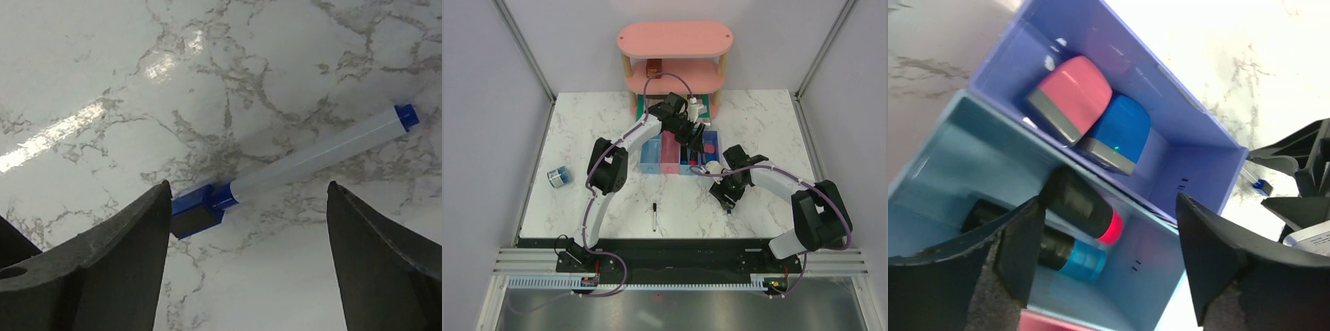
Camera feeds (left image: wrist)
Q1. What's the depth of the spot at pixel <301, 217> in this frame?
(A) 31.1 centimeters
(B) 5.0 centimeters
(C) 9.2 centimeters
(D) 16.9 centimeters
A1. (D)

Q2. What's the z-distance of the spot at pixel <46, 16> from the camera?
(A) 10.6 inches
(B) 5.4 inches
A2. (B)

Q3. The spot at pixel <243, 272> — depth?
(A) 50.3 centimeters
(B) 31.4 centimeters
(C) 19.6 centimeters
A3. (C)

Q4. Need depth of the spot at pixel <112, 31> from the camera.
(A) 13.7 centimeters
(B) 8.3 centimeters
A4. (A)

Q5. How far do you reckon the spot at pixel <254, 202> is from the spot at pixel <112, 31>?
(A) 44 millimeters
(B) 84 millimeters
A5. (B)

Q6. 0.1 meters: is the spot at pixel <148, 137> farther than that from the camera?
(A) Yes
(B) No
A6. (A)

